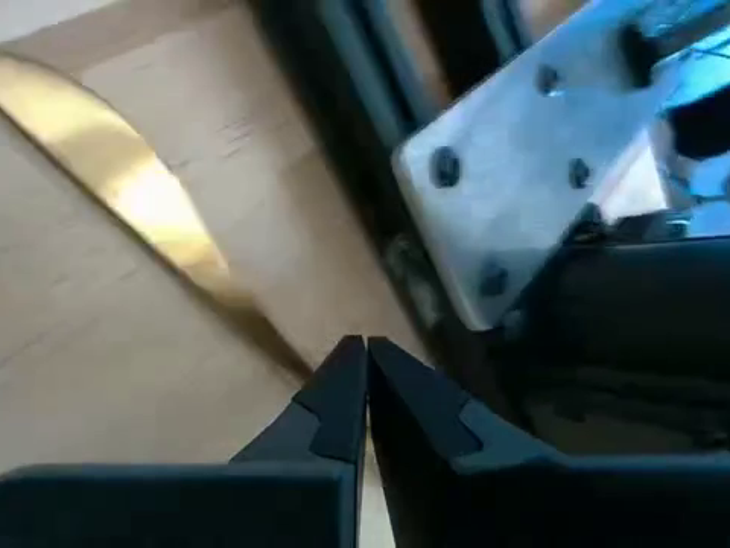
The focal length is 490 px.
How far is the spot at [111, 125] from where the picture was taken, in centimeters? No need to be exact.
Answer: Somewhere near 9 centimeters.
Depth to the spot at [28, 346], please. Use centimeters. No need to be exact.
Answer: The camera is 8 centimeters from the spot at [28, 346].
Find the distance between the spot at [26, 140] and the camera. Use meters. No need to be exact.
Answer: That's 0.08 meters.
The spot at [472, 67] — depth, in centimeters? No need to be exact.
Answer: I'd estimate 15 centimeters.
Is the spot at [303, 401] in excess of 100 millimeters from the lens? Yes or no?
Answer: no
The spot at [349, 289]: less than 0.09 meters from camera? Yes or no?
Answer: no
